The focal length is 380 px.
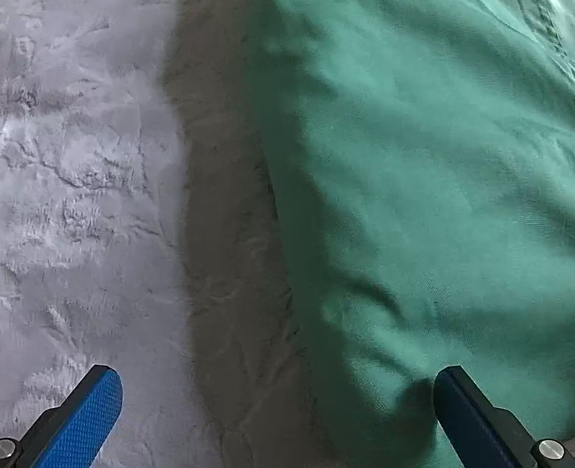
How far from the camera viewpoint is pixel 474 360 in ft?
0.383

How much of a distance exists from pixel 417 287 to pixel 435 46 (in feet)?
0.369

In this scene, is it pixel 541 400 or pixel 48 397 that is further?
pixel 48 397

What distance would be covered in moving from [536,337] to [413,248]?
0.066m

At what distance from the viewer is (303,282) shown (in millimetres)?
130

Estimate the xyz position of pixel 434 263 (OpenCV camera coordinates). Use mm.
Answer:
(50, 10, 122)

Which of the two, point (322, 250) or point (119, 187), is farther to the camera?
point (119, 187)

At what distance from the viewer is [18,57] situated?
0.613 ft

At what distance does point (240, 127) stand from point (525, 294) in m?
0.150

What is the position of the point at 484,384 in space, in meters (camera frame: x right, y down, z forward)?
(0.072, 0.053, 0.116)

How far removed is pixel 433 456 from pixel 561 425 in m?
0.076

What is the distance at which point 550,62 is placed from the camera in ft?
0.506

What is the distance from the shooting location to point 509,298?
12.2 centimetres

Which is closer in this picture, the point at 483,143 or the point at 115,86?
the point at 483,143

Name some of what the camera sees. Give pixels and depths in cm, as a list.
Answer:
- green garment (426, 135): 13.7 cm

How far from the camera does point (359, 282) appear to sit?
119mm

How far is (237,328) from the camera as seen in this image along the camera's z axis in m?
0.161

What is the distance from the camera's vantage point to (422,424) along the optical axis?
0.103 m
